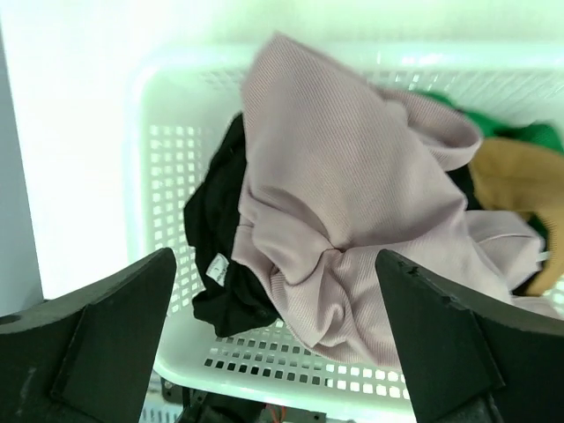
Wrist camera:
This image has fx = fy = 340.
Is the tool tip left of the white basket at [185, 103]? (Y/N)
N.
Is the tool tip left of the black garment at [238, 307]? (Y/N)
N.
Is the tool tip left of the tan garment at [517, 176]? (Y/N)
Y.
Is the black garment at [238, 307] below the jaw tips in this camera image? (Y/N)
Y.
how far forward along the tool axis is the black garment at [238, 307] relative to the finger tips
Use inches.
1.7
